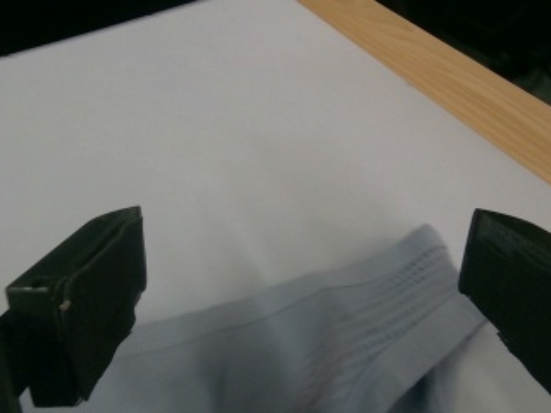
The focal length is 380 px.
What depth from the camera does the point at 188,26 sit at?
328 millimetres

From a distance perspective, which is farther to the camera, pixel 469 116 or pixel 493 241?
pixel 469 116

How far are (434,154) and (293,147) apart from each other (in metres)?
0.089

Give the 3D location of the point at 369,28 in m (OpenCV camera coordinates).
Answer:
(0.090, -0.172, 0.362)

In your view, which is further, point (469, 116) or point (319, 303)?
point (469, 116)

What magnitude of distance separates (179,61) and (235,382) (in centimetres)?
24.6

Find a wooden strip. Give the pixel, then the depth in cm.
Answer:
[501, 121], 28.4 cm

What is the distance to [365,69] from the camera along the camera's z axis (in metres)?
0.292

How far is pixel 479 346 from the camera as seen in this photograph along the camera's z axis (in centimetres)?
16.6

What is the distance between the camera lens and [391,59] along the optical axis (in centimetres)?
32.9

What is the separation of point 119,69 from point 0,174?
0.119 metres

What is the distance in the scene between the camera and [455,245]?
0.197m

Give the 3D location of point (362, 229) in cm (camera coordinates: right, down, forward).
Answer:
(4.7, 1.2, 20.3)

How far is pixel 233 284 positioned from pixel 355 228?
72 millimetres

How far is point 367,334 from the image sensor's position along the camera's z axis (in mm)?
159

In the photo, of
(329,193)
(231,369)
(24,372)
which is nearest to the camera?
(24,372)

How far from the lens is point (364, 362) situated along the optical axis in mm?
153

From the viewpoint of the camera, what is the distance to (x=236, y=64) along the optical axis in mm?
295
